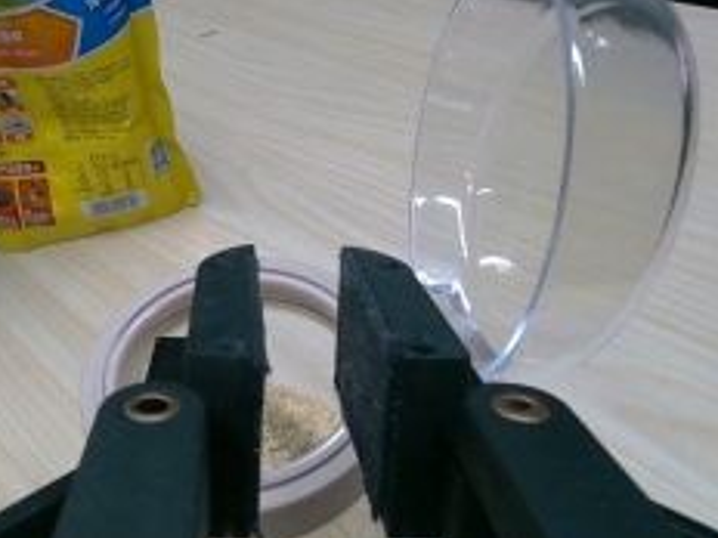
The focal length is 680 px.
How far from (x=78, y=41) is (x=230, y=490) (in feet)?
0.85

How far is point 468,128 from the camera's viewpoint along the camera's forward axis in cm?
16.6

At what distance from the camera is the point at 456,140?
0.548ft

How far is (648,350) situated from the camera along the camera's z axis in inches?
11.39

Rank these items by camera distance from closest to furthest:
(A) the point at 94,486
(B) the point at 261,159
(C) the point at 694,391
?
(A) the point at 94,486, (C) the point at 694,391, (B) the point at 261,159

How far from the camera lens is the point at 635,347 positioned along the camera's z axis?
0.953 ft

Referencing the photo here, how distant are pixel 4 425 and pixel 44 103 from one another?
5.84 inches

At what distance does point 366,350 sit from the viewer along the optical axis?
8.9 centimetres

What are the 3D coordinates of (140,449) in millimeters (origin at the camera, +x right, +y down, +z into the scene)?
(-21, 17, 62)

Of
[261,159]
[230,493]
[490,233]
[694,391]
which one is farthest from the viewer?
[261,159]

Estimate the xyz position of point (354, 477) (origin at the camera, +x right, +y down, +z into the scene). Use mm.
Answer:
(-2, 46, 151)

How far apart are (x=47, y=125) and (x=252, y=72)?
19.8 cm

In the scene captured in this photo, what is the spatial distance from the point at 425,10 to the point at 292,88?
0.15m

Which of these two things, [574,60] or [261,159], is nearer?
[574,60]

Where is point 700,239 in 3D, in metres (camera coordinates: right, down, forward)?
(0.153, -0.014, 0.338)

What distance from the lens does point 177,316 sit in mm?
188

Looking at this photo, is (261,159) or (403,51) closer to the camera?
(261,159)

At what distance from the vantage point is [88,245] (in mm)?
340

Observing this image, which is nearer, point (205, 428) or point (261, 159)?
point (205, 428)

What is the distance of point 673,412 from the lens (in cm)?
26.9

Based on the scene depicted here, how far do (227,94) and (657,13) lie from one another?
37.9cm

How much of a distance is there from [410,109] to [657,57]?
334 mm

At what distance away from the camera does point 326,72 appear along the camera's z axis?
0.47 meters
